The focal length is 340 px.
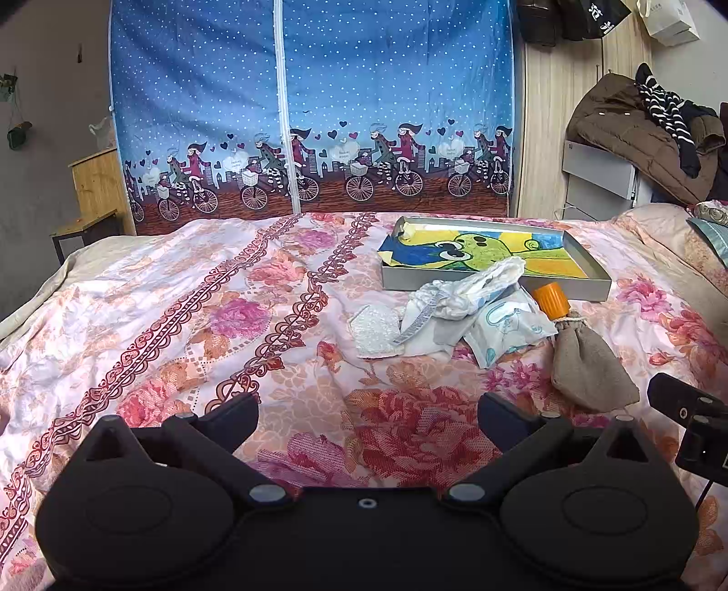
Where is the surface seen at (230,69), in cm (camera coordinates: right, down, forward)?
(-36.5, -64.7, 68.1)

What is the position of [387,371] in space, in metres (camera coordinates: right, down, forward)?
(0.015, 0.044, 0.251)

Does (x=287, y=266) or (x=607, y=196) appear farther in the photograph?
(x=607, y=196)

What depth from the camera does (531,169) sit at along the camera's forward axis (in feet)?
3.736

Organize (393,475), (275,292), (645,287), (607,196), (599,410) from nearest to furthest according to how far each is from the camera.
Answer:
(393,475) < (599,410) < (275,292) < (645,287) < (607,196)

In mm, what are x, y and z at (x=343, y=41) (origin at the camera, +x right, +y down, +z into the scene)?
(-63, -698, 669)

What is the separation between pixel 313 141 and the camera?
800mm

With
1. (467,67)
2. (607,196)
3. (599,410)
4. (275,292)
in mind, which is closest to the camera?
(599,410)

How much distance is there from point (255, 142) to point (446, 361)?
804mm

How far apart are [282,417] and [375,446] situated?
63 mm

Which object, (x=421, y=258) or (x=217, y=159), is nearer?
(x=421, y=258)

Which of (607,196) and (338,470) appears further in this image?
(607,196)

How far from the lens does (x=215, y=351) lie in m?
0.248

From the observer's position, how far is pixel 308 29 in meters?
0.643

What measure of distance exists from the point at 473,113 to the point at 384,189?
34.6 cm

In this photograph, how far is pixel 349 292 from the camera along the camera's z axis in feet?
1.131

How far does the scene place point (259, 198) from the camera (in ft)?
2.834

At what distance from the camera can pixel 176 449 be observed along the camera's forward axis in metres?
0.074

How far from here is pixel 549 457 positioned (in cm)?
7.1

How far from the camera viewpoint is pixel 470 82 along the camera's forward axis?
75.4 cm

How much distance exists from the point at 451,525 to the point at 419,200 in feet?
3.108

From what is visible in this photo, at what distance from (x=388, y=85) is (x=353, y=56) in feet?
0.404

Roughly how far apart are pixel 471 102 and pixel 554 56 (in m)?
0.580
